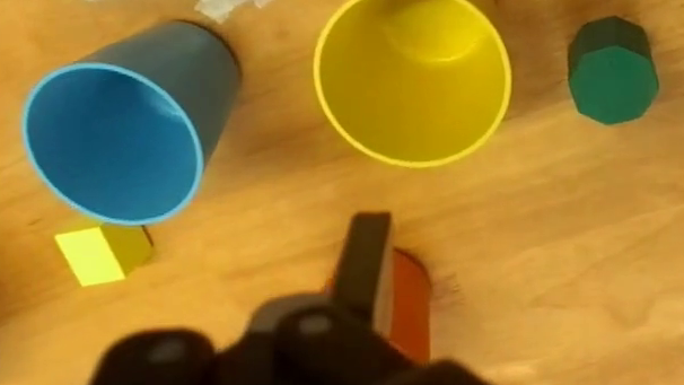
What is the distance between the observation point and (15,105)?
1.538ft

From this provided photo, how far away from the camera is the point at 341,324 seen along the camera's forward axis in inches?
4.61

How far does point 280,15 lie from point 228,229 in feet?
0.44

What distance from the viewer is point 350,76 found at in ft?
1.15

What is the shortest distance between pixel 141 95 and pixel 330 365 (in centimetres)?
35.7

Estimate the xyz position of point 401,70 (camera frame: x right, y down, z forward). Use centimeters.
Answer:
(2.8, -5.7, 38.6)

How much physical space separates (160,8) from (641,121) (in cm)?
24.4

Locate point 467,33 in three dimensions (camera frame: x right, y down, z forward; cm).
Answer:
(6.0, -7.6, 38.8)

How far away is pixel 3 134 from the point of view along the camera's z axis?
481 mm

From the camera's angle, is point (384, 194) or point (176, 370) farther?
point (384, 194)

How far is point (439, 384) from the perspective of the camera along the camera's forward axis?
3.75 inches

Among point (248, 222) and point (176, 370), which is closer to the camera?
point (176, 370)

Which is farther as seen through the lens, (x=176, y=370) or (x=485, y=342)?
(x=485, y=342)

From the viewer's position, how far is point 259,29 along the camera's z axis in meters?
0.41

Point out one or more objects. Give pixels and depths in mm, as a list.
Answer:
- green block (613, 85): 347 mm
- yellow cup (414, 76): 387 mm
- blue cup (133, 122): 432 mm

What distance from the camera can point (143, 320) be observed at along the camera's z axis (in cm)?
53.0

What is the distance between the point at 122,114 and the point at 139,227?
0.277 feet

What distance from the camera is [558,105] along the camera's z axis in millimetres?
398
